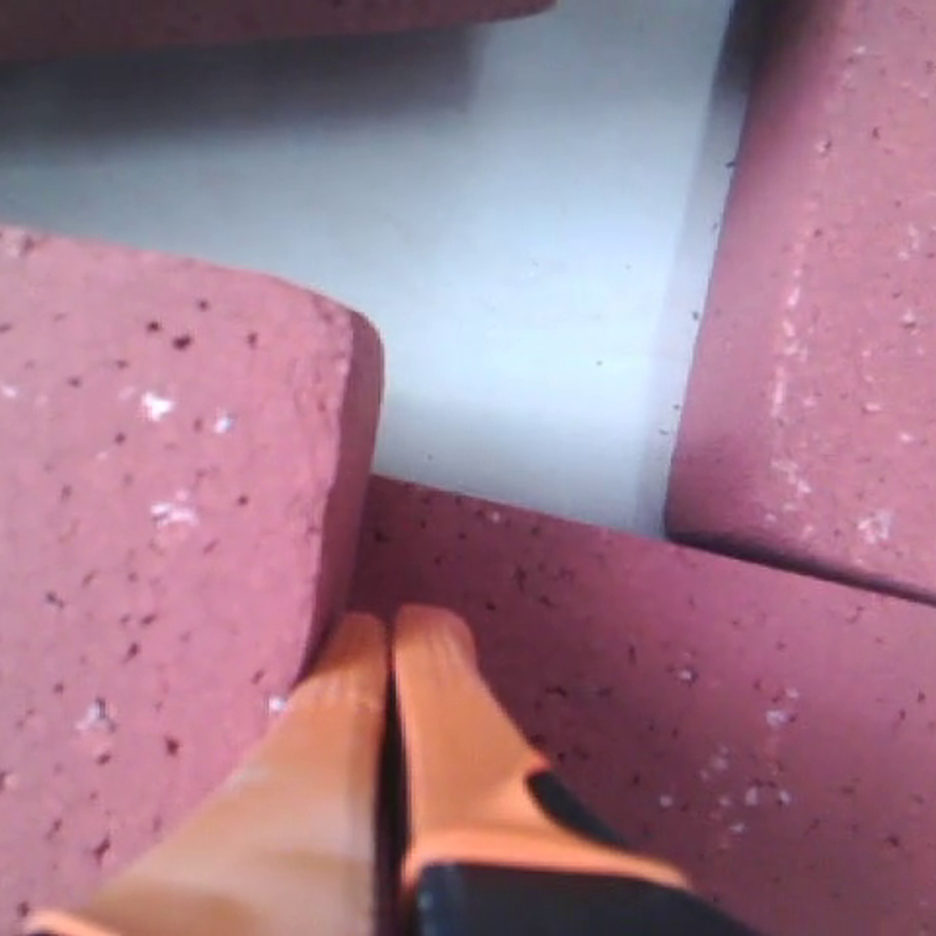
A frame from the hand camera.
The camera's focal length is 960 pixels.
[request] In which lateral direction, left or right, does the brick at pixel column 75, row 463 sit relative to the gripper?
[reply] left
